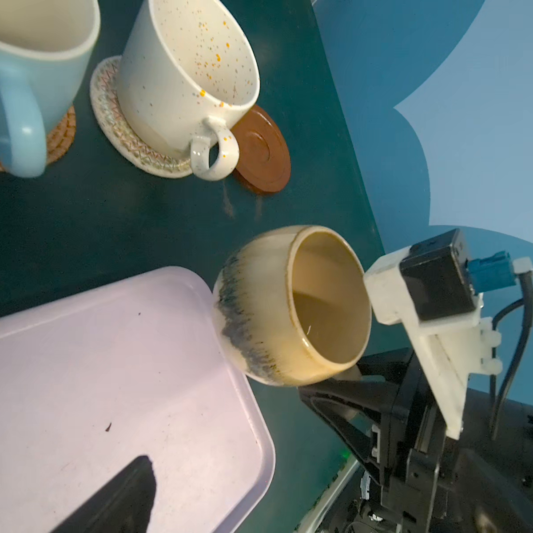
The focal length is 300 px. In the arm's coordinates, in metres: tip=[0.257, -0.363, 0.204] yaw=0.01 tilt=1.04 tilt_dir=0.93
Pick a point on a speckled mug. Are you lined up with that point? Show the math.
Speckled mug: at (192, 95)
Going straight down, the gripper lands at: (116, 424)
Error right in the picture ~ -0.009 m, ignoring height (the point only appears right of the landing spot because of the viewpoint)
Error up in the picture ~ 0.208 m
Picture right, in the arm's axes = (cos(yaw), sin(yaw)) = (cos(0.01), sin(0.01)) = (1.000, 0.010)
Picture up, in the arm's axes = (-sin(yaw), cos(yaw)) = (-0.010, 1.000)
Move = error right * picture right + error up * picture up = -0.009 * (1.000, 0.010) + 0.208 * (-0.010, 1.000) = (-0.011, 0.208) m
New position = tip + move = (0.257, -0.363) + (-0.011, 0.208) = (0.246, -0.155) m
Length of the move = sqrt((-0.011)**2 + 0.208**2) = 0.208 m
Lined up (within 0.02 m)? 0.208 >= 0.02, so no
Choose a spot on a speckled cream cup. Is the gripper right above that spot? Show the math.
Speckled cream cup: at (293, 312)
Going straight down, the gripper lands at: (116, 424)
Error right in the picture ~ 0.031 m
Error up in the picture ~ 0.058 m
Picture right, in the arm's axes = (cos(yaw), sin(yaw)) = (cos(0.01), sin(0.01)) = (1.000, 0.010)
Picture up, in the arm's axes = (-sin(yaw), cos(yaw)) = (-0.010, 1.000)
Move = error right * picture right + error up * picture up = 0.031 * (1.000, 0.010) + 0.058 * (-0.010, 1.000) = (0.030, 0.058) m
New position = tip + move = (0.257, -0.363) + (0.030, 0.058) = (0.287, -0.305) m
Length of the move = sqrt(0.030**2 + 0.058**2) = 0.065 m
Lined up (within 0.02 m)? 0.065 >= 0.02, so no
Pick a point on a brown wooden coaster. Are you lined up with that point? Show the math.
Brown wooden coaster: at (264, 167)
Going straight down, the gripper lands at: (116, 424)
Error right in the picture ~ 0.117 m
Error up in the picture ~ 0.265 m
Picture right, in the arm's axes = (cos(yaw), sin(yaw)) = (cos(0.01), sin(0.01)) = (1.000, 0.010)
Picture up, in the arm's axes = (-sin(yaw), cos(yaw)) = (-0.010, 1.000)
Move = error right * picture right + error up * picture up = 0.117 * (1.000, 0.010) + 0.265 * (-0.010, 1.000) = (0.114, 0.266) m
New position = tip + move = (0.257, -0.363) + (0.114, 0.266) = (0.371, -0.097) m
Length of the move = sqrt(0.114**2 + 0.266**2) = 0.289 m
Lined up (within 0.02 m)? 0.289 >= 0.02, so no
